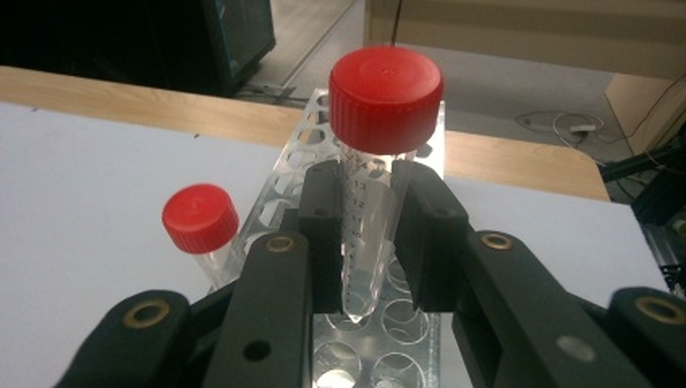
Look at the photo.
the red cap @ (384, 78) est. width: 17 mm.
